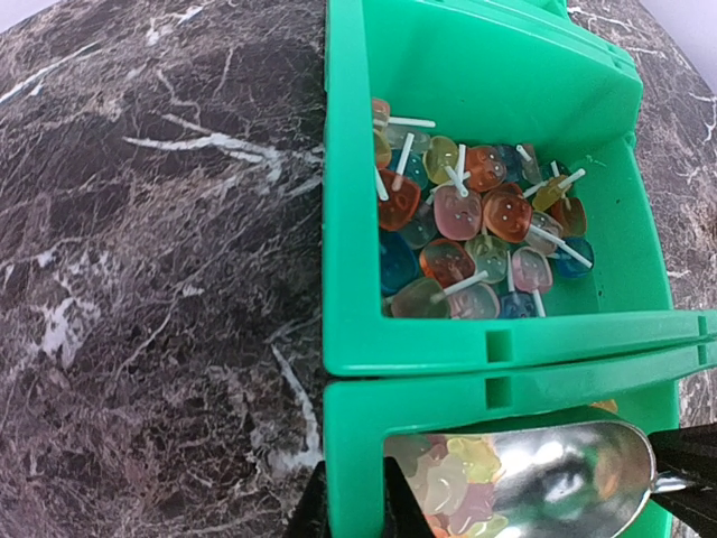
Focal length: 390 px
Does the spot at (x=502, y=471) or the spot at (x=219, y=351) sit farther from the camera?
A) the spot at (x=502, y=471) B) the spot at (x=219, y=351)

B

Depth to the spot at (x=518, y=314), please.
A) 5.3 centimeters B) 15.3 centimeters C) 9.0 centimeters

B

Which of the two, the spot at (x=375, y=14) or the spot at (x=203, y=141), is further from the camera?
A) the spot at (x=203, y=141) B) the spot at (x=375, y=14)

A

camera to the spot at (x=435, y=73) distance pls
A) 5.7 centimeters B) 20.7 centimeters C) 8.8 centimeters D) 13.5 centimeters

D

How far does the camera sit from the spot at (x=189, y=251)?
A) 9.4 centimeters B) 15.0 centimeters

B

